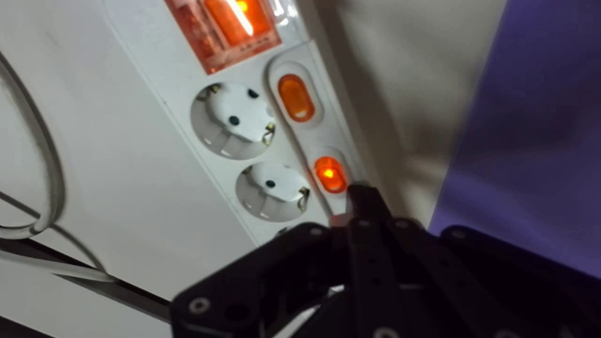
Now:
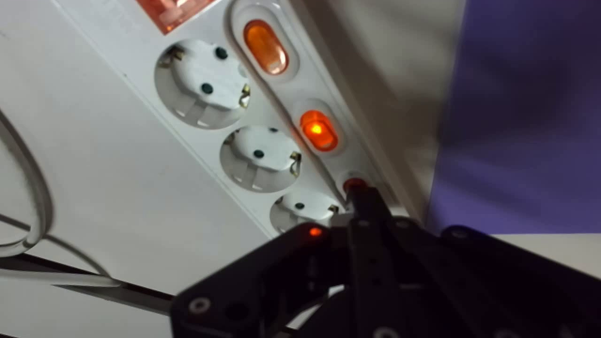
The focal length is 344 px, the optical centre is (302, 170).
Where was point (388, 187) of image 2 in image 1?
hidden
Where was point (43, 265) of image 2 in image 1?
[46, 253]
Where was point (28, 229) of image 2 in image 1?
[38, 217]
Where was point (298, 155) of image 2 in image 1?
[307, 190]
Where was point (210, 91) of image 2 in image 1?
[236, 123]
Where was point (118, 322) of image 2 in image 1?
[104, 316]
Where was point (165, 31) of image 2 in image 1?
[209, 72]
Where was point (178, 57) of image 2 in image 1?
[214, 91]
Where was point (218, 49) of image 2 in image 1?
[250, 90]
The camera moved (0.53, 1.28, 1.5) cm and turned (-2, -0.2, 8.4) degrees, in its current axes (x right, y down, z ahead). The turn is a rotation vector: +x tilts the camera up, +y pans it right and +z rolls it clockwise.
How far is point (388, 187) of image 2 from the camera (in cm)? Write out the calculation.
Match in image 1: hidden, so can't triangulate
Depth: about 17.4 cm
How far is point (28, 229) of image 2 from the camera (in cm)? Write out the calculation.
Match in image 1: (38, 217)
Lens distortion: small
Without the rotation = (38, 217) rotated by (2, 0.2, -8.4) degrees = (50, 242)
Shift in x = 50 - 28 = 22 px
Pixels from centre = 50 - 302 = -252 px
Depth = (focal length * move right - pixels from centre * move ahead) / shift = (344 * 0.53 - (-252) * 1.5) / 22 = (182.32 - (-378)) / 22 = 560.32 / 22 = 25.5 cm
